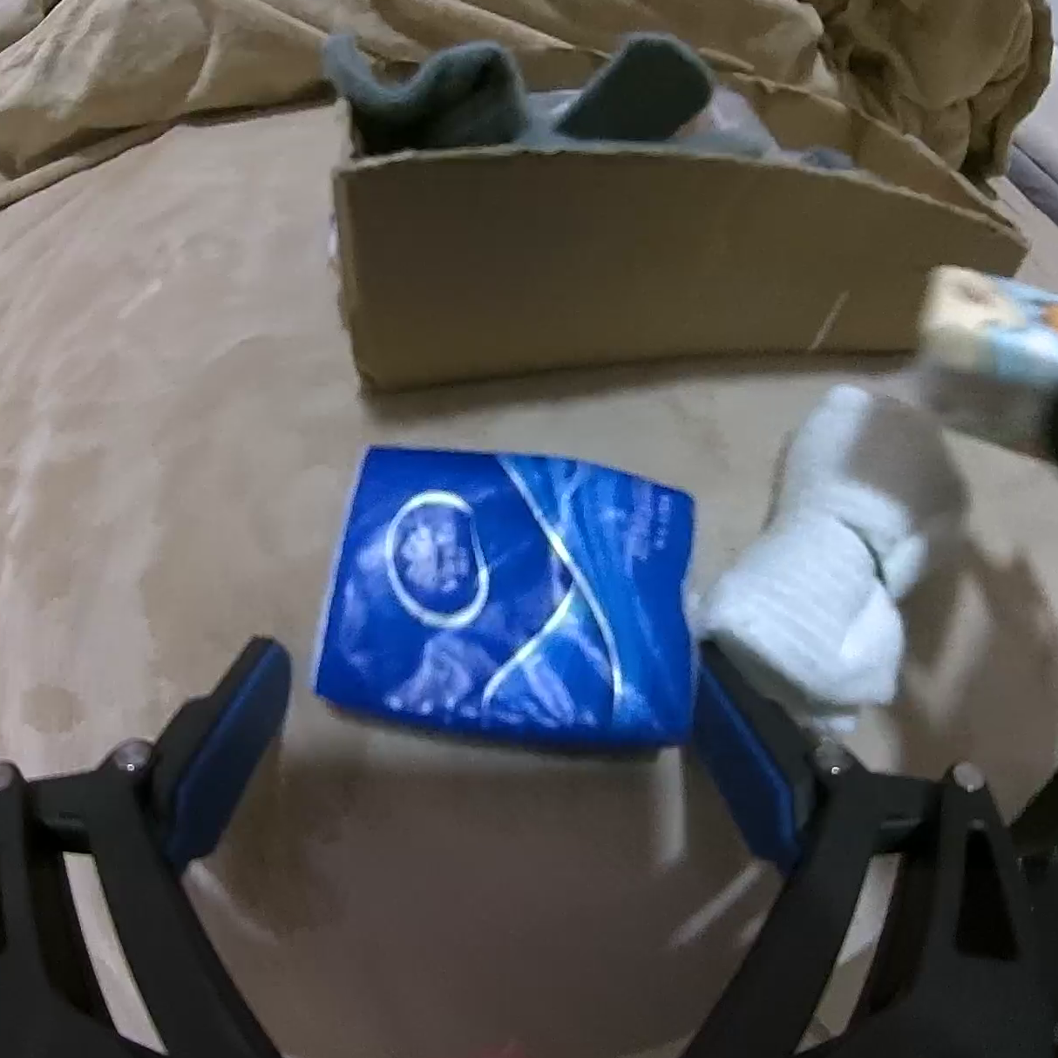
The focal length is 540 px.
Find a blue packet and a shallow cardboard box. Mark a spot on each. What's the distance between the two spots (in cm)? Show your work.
Blue packet: pixel (504, 596), depth ≈ 9.9 cm
Shallow cardboard box: pixel (489, 261), depth ≈ 10.6 cm
Difference across the image ≈ 6.9 cm
Depth difference = 10.6 - 9.9 = 0.7 cm
Distance = sqrt(difference across the image^2 + depth difference^2) = sqrt(6.9^2 + 0.7^2) = 6.9 cm
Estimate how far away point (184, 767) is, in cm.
6.7
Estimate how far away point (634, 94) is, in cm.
10.9
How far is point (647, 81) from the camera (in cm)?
10.3
